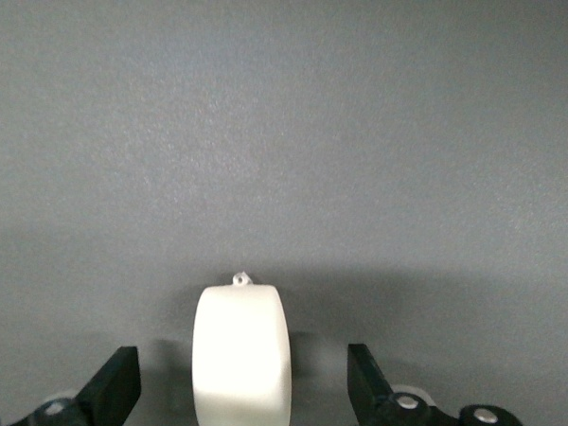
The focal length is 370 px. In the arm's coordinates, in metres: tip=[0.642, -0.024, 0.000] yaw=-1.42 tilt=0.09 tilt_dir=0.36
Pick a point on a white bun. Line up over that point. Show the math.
White bun: pixel (242, 364)
Spot straight below the gripper: (245, 369)
Error right in the image ≈ 0.002 m
Error up in the image ≈ 0.010 m
Image right, in the arm's axes = (cos(yaw), sin(yaw)) = (cos(-1.42), sin(-1.42)) = (0.150, -0.989)
Image up, in the arm's axes = (-sin(yaw), cos(yaw)) = (0.989, 0.150)
Move = error right × image right + error up × image up = 0.002 × (0.150, -0.989) + 0.010 × (0.989, 0.150) = (0.010, 0.000) m
New position = tip + move = (0.642, -0.024) + (0.010, 0.000) = (0.652, -0.024) m
Distance to move = √(0.010² + 0.000²) = 0.010 m
Already lined up (within 0.02 m)? 0.010 < 0.02, so yes
